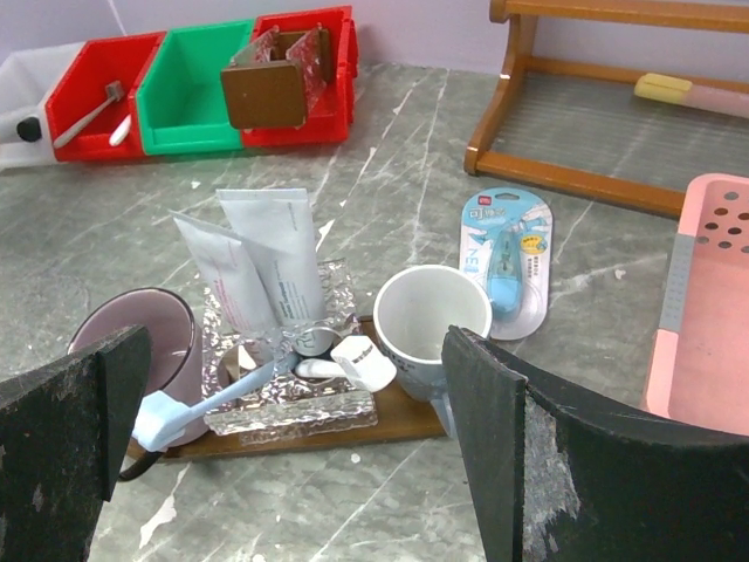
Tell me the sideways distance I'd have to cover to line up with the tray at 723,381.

11.6 inches right.

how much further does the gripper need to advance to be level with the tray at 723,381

3.6 inches.

